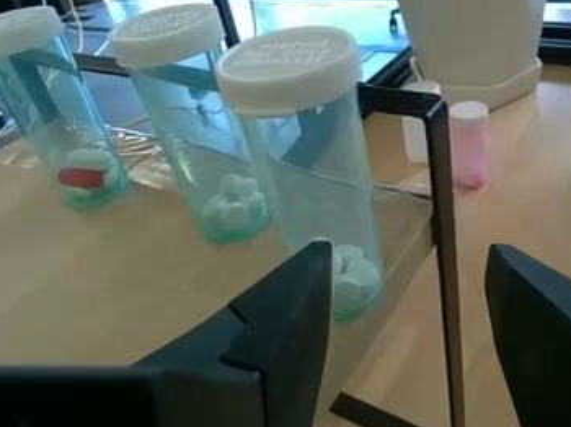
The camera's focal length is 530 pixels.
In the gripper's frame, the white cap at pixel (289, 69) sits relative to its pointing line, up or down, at 1.6 inches up.
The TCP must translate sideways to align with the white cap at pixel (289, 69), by 0.9 inches left.
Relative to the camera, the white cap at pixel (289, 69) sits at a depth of 3.8 inches.
